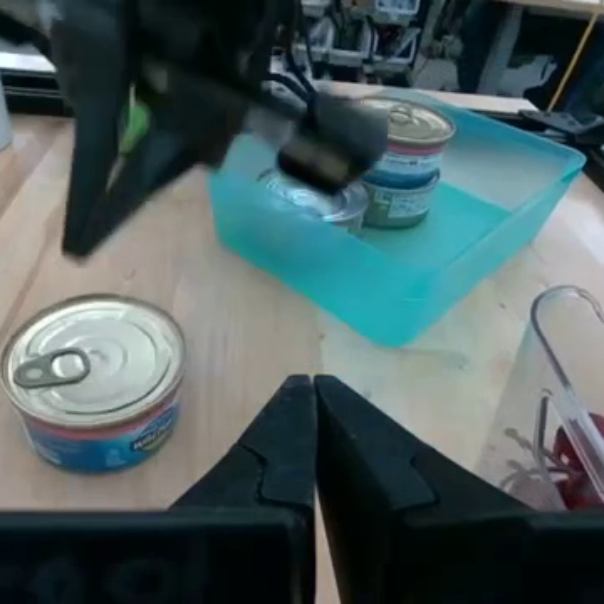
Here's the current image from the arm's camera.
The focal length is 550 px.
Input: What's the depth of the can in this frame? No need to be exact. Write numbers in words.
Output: twenty-three centimetres
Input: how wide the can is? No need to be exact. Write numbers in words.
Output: seven centimetres
